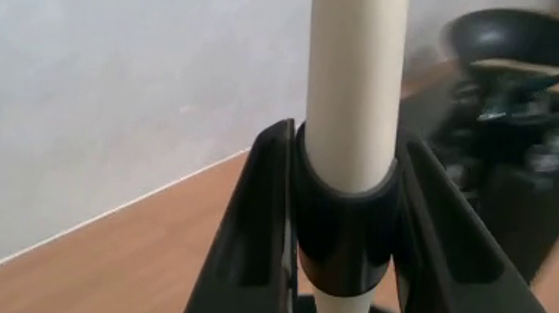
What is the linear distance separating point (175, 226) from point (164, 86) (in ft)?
0.702

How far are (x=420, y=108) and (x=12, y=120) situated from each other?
2.174 ft

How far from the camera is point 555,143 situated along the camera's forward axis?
75.3 centimetres

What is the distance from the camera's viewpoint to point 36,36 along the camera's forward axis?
0.594 metres

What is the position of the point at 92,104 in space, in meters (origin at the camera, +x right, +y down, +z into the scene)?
(-0.258, -0.072, 0.678)

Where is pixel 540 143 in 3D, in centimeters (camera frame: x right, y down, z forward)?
(42.2, -2.0, 75.7)

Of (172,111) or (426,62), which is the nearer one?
(172,111)

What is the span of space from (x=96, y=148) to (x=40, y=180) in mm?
87

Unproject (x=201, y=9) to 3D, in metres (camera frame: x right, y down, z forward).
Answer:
(-0.105, -0.200, 0.665)

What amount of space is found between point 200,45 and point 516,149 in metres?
0.509

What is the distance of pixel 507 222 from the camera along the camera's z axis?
1.943ft

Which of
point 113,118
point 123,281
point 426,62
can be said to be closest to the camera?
point 123,281

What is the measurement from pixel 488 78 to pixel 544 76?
0.292 feet

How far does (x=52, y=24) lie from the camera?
1.977 feet

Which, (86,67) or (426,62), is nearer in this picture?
(86,67)

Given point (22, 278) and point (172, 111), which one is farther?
point (172, 111)

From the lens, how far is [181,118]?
2.561 feet

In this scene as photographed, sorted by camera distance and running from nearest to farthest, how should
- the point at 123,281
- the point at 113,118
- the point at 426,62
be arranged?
1. the point at 123,281
2. the point at 113,118
3. the point at 426,62

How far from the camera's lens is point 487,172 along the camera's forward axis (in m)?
0.694

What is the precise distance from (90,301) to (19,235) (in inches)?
7.69

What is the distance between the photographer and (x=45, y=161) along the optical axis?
0.662m

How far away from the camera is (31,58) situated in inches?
23.64

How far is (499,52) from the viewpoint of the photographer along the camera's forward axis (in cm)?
97.5
